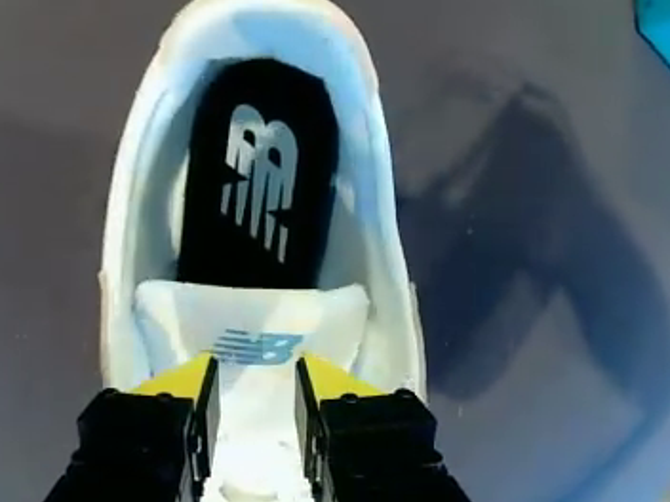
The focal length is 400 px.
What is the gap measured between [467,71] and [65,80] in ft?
0.725

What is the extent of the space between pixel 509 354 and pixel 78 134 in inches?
11.61

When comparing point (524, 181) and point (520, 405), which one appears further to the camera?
point (520, 405)

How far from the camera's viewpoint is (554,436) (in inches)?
11.58

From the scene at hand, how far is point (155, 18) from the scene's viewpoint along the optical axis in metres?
0.161

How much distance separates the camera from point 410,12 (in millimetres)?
191

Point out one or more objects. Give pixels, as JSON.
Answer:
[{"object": "tongue", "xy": [252, 322]}, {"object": "dark insole", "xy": [256, 170]}]

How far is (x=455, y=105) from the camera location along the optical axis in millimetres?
208

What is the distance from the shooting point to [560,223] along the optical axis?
24.3 cm

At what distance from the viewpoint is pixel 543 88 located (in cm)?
22.1

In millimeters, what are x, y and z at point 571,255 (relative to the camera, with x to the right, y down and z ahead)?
(171, 8, 251)

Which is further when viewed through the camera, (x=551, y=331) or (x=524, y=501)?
(x=524, y=501)

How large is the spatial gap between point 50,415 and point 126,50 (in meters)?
0.225

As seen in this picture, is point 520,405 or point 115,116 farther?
point 520,405

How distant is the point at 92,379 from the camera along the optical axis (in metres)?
0.192

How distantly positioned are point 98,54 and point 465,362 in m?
0.280

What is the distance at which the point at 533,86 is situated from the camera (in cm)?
21.9

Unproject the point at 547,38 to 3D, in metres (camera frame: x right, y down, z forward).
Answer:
(0.151, -0.134, 0.216)
